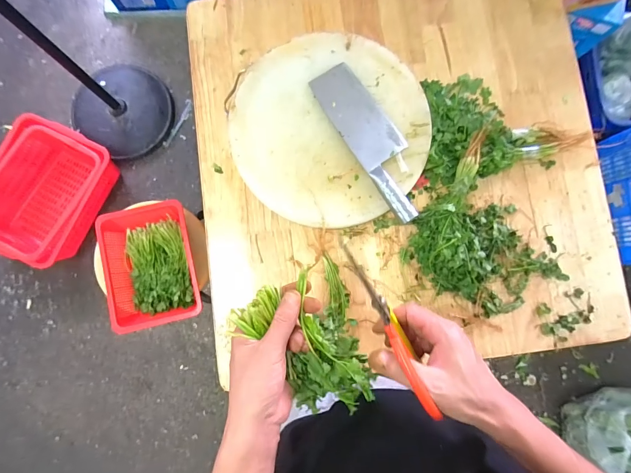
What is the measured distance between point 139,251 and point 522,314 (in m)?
0.903

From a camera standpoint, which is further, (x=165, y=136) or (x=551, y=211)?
(x=165, y=136)

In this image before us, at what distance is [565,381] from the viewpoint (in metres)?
1.308

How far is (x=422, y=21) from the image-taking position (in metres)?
0.665

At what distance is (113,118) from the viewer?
1.305 metres

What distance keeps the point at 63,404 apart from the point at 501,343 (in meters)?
1.555

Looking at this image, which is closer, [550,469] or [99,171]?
[550,469]

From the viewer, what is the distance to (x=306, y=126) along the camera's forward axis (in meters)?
0.599

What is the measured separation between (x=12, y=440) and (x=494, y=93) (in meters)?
2.042

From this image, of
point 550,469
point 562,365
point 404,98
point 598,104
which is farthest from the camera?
point 562,365

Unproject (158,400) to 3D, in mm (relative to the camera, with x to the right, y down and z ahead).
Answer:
(-619, 646, 1283)

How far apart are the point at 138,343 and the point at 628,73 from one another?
2.116m

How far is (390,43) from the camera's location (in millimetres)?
657

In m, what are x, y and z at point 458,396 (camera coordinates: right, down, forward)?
(0.126, 0.142, 0.288)

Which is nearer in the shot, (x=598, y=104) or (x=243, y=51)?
(x=243, y=51)

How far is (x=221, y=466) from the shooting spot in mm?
288

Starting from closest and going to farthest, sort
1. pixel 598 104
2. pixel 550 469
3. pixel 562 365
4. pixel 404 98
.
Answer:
1. pixel 550 469
2. pixel 404 98
3. pixel 598 104
4. pixel 562 365

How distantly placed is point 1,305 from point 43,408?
1.454 ft

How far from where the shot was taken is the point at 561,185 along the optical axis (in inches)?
25.38

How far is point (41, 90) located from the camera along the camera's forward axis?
1.376 m

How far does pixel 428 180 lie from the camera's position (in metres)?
0.628

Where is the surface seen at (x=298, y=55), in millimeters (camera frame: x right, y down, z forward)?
(-32, -335, 604)

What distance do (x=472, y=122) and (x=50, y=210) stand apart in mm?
1598
